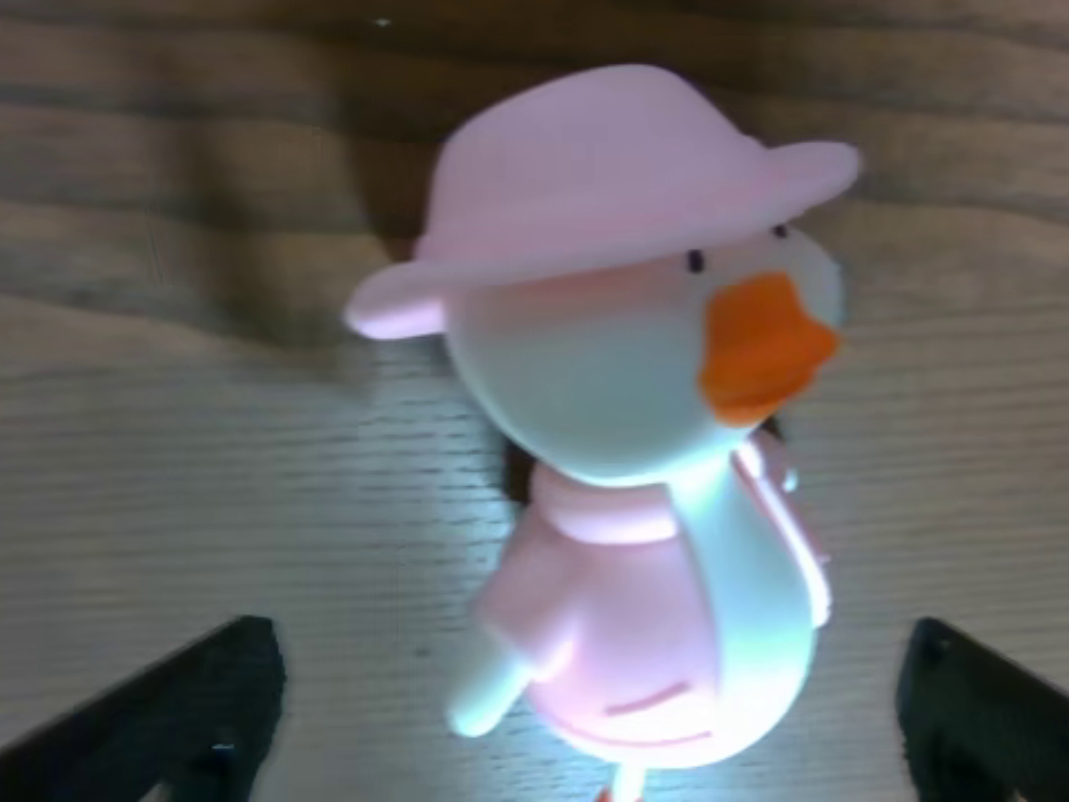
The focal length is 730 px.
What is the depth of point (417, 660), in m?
0.159
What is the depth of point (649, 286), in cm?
7.7
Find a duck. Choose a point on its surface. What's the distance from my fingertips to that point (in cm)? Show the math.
Where the fingertips would meet: at (571, 658), depth ≈ 9.5 cm
Duck: at (620, 281), depth ≈ 7.7 cm
Forward = object depth - fingertip depth = 7.7 - 9.5 = -1.8 cm
Right of the fingertips ≈ 0.5 cm
Down from the fingertips ≈ -4.7 cm
Distance = √(forward² + right² + down²) = √((-1.8)² + 0.5² + (-4.7)²) = 5.1 cm
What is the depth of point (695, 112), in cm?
8.7
